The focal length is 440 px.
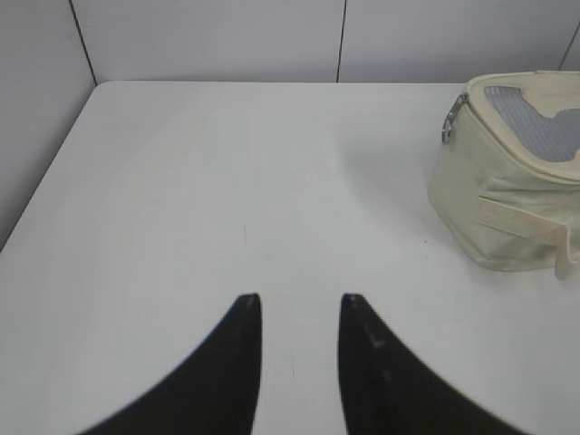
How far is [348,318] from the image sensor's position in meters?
0.103

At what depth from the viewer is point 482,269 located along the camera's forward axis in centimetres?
45.4

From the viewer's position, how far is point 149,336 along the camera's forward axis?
0.394 meters

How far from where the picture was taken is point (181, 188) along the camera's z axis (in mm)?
532

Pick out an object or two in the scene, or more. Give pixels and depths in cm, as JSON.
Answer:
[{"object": "bag", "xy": [493, 196], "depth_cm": 40.6}]

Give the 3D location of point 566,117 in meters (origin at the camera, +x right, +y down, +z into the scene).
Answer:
(0.254, -0.079, 0.413)

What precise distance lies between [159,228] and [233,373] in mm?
426

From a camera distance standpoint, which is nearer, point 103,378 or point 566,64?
point 103,378

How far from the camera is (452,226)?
0.484m

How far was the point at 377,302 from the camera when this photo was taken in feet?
1.388

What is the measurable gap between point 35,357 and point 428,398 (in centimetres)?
39.9

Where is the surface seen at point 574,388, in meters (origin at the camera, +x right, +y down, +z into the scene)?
(0.233, 0.152, 0.367)

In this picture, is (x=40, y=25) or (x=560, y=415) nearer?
(x=560, y=415)

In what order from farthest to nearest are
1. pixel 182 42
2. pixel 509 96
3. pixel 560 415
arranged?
1. pixel 182 42
2. pixel 509 96
3. pixel 560 415

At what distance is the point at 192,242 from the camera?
1.548 ft

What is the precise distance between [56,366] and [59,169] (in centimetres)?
27.0

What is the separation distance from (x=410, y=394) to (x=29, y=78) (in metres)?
0.604

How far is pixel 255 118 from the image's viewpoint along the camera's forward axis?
64.3cm
